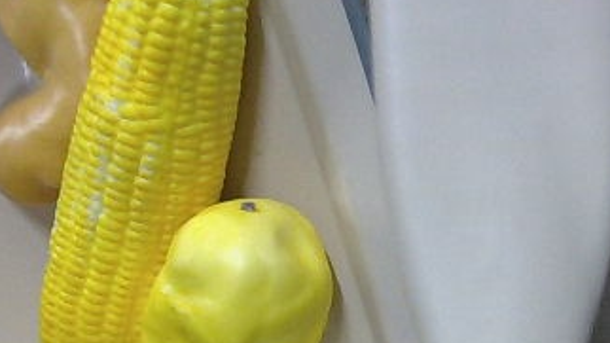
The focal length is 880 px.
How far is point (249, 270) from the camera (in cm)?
28.3
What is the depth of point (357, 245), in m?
0.318
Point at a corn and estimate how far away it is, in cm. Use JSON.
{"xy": [152, 129], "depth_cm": 28.2}
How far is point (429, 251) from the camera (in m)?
0.121
